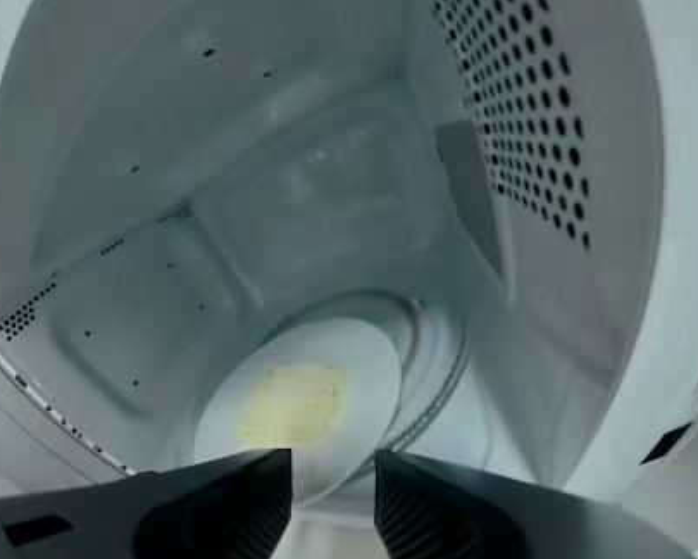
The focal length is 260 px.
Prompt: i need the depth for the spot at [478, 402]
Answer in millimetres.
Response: 122

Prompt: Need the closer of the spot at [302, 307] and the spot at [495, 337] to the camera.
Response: spot at [495, 337]

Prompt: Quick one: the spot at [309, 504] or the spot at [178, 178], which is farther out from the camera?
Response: spot at [178, 178]

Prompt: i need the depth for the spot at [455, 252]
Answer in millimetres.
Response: 238

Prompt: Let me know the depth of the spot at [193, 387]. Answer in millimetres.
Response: 233

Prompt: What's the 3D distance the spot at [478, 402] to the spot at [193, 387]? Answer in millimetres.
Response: 264

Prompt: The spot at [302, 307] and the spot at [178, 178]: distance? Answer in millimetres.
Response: 194

